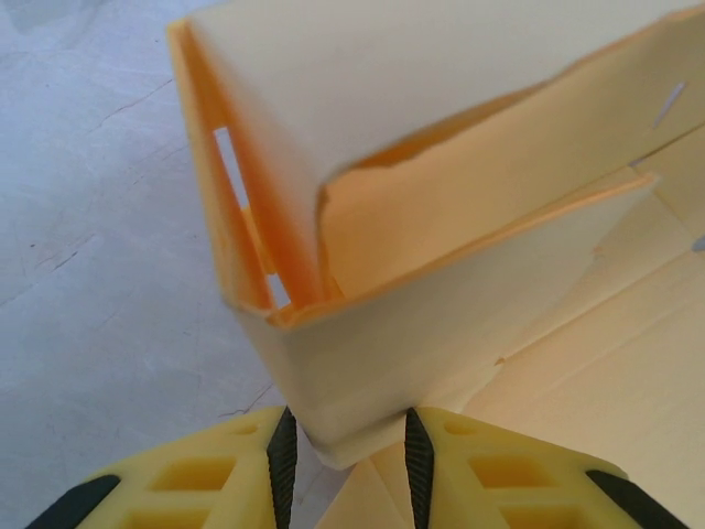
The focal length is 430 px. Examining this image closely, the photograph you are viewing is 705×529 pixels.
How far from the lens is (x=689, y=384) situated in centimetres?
13.6

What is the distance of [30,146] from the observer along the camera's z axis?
16.2cm

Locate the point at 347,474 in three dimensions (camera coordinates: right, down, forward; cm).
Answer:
(0.0, 5.9, 12.2)

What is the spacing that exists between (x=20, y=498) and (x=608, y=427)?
0.168 meters

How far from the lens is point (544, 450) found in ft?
0.223

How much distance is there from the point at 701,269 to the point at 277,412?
159 mm

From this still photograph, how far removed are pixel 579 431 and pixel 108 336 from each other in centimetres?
14.7

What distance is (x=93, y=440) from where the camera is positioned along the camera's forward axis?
0.401 feet

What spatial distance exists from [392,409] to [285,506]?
0.031 meters

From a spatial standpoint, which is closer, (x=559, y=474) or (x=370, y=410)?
(x=559, y=474)

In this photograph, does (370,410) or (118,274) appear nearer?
(370,410)

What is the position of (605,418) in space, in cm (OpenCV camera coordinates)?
(7.9, 4.6, 13.0)

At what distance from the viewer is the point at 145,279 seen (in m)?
0.143

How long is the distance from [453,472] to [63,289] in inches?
5.32

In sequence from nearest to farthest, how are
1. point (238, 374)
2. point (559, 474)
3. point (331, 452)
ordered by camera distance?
point (559, 474)
point (331, 452)
point (238, 374)

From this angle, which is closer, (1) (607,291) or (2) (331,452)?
(2) (331,452)

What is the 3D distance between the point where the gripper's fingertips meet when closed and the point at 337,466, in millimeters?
32

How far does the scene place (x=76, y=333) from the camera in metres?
0.135

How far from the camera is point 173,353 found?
0.134 metres

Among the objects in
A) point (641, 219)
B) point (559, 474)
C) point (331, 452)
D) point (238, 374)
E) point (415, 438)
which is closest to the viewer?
point (559, 474)

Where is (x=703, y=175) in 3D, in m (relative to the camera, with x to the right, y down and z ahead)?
(0.142, -0.036, 0.170)

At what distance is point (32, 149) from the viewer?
0.162 m

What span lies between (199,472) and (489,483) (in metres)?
0.047

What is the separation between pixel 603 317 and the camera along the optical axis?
144 millimetres

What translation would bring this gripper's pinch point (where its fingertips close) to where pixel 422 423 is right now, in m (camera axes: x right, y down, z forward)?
(0.013, -0.006, -0.014)

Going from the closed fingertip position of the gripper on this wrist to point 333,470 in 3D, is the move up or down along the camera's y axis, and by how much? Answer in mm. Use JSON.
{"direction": "down", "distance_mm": 23}

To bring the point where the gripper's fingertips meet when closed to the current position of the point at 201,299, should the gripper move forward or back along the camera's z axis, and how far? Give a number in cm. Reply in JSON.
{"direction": "forward", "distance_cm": 4.8}
